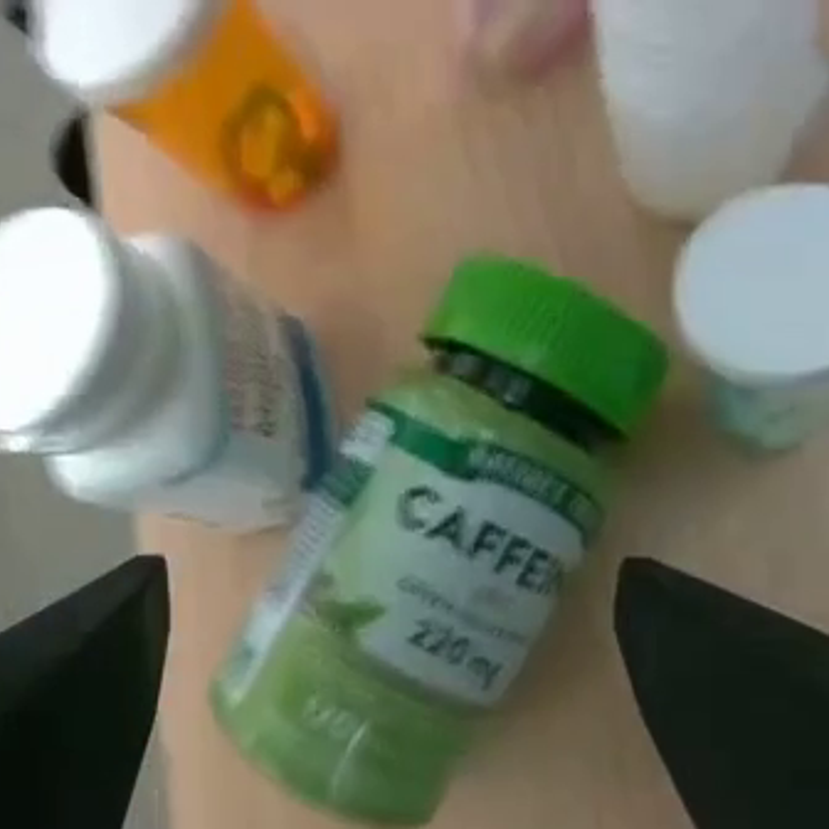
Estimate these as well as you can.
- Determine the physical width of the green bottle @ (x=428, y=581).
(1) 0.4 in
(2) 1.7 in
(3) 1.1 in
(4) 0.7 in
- 2
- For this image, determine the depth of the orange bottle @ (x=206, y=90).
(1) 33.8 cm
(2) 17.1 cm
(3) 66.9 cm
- 2
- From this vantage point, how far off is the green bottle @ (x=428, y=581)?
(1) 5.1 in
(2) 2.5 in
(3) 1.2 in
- 1
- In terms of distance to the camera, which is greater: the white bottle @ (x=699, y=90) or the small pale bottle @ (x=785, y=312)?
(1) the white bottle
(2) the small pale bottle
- 1
